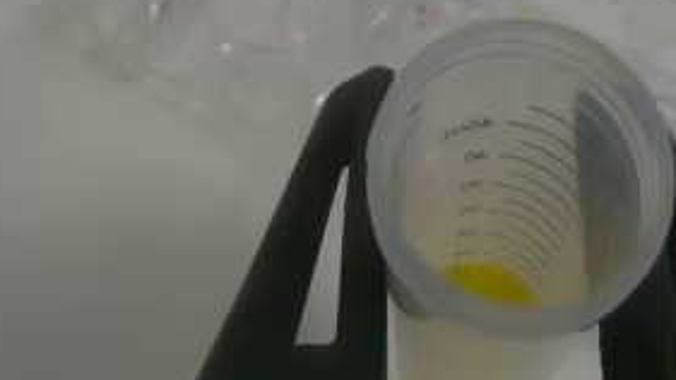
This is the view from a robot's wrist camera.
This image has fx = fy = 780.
In the depth comparison of pixel column 73, row 277 and pixel column 602, row 133, the closer one is pixel column 602, row 133.
Seen from the camera, pixel column 186, row 337 lies at a depth of 10.0 inches.
Comparing pixel column 44, row 20 with pixel column 672, row 188, the nearer to the camera is pixel column 672, row 188.
Of pixel column 205, row 268 and pixel column 8, row 10, the camera is closer to pixel column 205, row 268.
The distance separating pixel column 44, row 20 and pixel column 8, row 10 is roughly 0.6 inches.
The real-world distance between pixel column 602, row 133 and pixel column 205, row 268 is approximately 7.3 inches.
